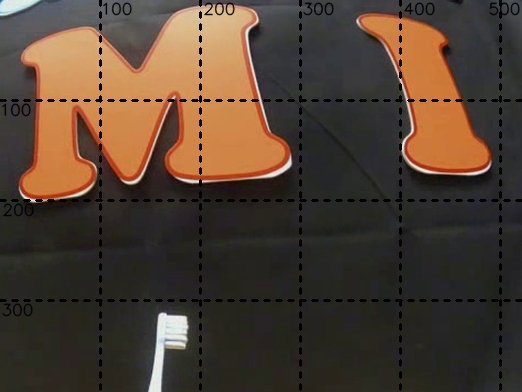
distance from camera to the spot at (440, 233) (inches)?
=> 18.0 inches
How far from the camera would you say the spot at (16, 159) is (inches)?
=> 16.9 inches
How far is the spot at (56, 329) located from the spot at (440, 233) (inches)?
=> 21.9 inches
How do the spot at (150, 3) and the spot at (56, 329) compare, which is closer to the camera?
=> the spot at (56, 329)
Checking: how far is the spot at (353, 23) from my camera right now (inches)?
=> 20.4 inches
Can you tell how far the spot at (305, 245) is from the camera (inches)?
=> 17.0 inches
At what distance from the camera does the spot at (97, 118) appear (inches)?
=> 17.3 inches
